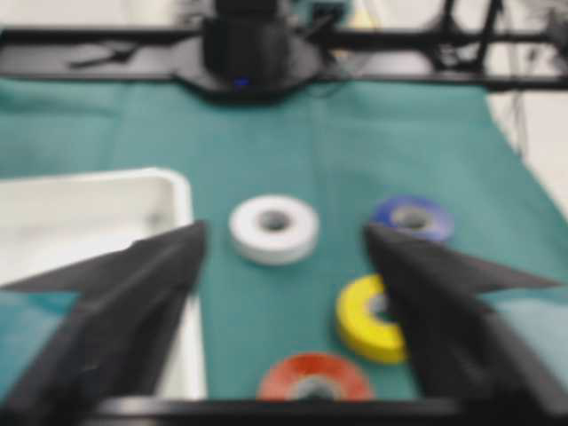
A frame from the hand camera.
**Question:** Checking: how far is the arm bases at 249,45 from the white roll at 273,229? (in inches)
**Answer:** 12.2 in

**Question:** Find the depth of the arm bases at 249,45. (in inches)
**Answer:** 29.0 in

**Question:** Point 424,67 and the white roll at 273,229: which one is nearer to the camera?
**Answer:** the white roll at 273,229

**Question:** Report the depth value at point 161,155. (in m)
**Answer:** 0.643 m

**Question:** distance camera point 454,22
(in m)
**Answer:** 0.976 m

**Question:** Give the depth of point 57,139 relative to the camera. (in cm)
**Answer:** 66.4 cm

